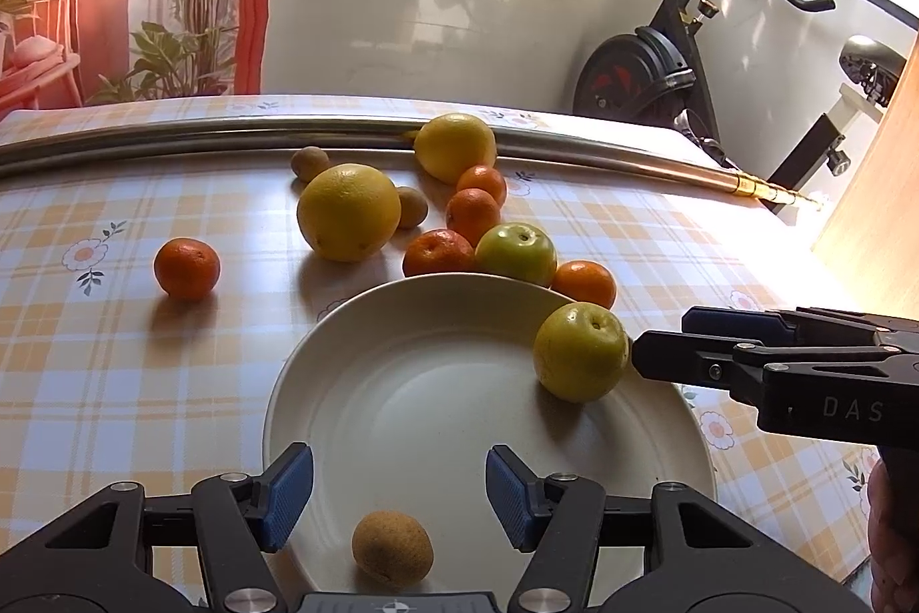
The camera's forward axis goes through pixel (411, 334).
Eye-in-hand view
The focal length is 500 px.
Determine the vector, in cm, from the camera's origin to the large yellow citrus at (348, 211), with components along x right, y up, z backward.
Answer: (-2.6, 6.6, -25.7)
Using a camera-centered coordinate system with x right, y up, z backward, where is the green apple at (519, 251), in cm?
Answer: (6.6, 4.6, -26.2)
Give the 3D coordinates of the kiwi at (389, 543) relative to the camera origin, in cm, with the axis convention x right, y up, z backward.
Answer: (-0.2, -6.7, -15.2)
